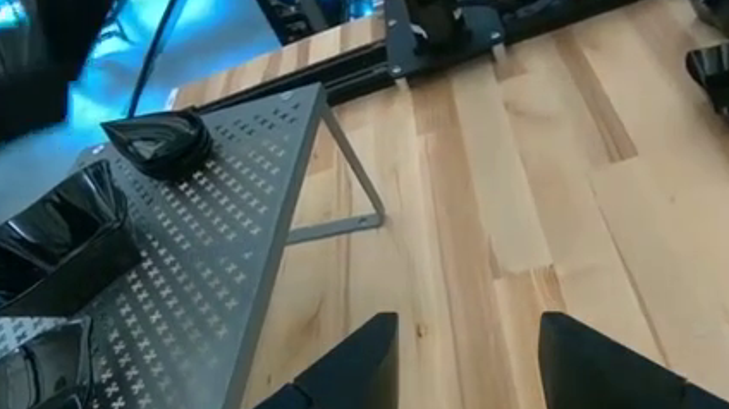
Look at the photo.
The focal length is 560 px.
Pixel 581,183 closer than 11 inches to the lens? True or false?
False
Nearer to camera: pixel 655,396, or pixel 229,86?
pixel 655,396
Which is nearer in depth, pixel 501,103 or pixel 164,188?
pixel 164,188
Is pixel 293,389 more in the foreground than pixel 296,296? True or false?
True
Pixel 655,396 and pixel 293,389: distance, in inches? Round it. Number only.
2
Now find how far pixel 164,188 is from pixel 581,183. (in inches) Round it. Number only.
12
